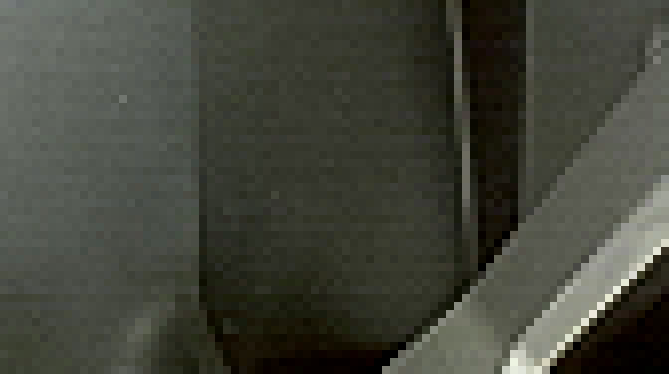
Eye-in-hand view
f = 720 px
Could you figure out which of pixel [171, 3] and pixel [457, 43] is farther away? Answer: pixel [457, 43]
Could you figure out which of pixel [163, 155] and pixel [625, 282] is farther away? Answer: pixel [163, 155]
Could you figure out which of pixel [123, 330] and pixel [354, 298] is farther away? Answer: pixel [354, 298]
So is pixel [107, 67] further from the camera than 4.4 in, would you say? Answer: Yes.
How far are pixel [625, 282] and pixel [123, 330] from each other in inches? Answer: 6.3
